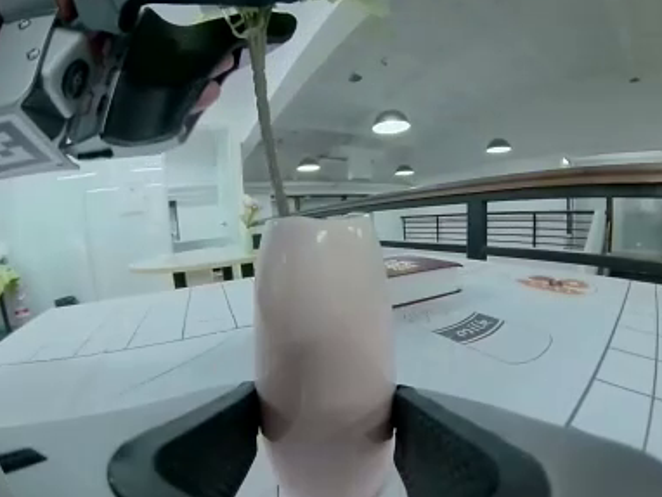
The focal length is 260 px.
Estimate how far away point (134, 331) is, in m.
0.302
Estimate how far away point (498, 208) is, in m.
5.380
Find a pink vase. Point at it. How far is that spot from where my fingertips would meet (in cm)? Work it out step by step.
Where the fingertips would meet: at (311, 374), depth ≈ 10.7 cm
Pink vase: at (324, 376), depth ≈ 8.1 cm
Ahead = object depth - fingertip depth = 8.1 - 10.7 = -2.6 cm
Right of the fingertips ≈ 0.6 cm
Down from the fingertips ≈ -1.2 cm
Distance = √(ahead² + right² + down²) = √((-2.6)² + 0.6² + (-1.2)²) = 2.9 cm
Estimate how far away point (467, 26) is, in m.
2.328
